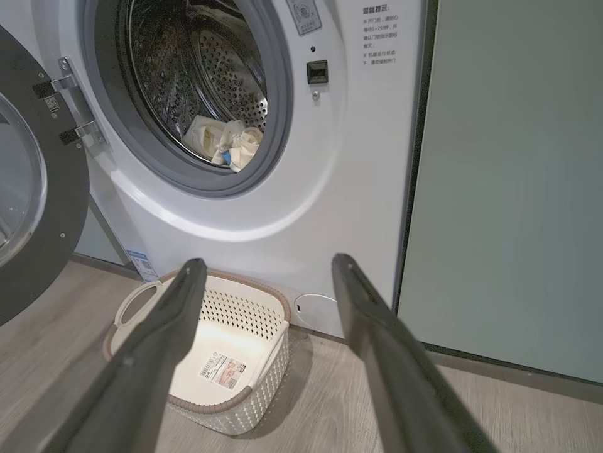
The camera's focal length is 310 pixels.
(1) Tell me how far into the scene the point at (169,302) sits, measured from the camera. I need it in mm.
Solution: 81 mm.
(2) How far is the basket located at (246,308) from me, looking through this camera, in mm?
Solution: 591 mm.
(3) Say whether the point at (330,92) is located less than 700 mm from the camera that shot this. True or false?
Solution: True.
